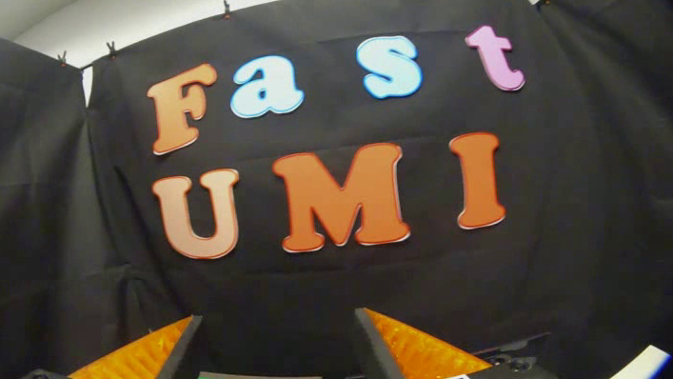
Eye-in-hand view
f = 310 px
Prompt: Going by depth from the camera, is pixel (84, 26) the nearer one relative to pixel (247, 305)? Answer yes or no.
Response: no

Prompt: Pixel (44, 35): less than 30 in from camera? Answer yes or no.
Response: no

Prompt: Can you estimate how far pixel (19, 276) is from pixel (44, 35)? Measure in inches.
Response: 81.5

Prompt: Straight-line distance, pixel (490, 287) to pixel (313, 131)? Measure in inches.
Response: 31.1

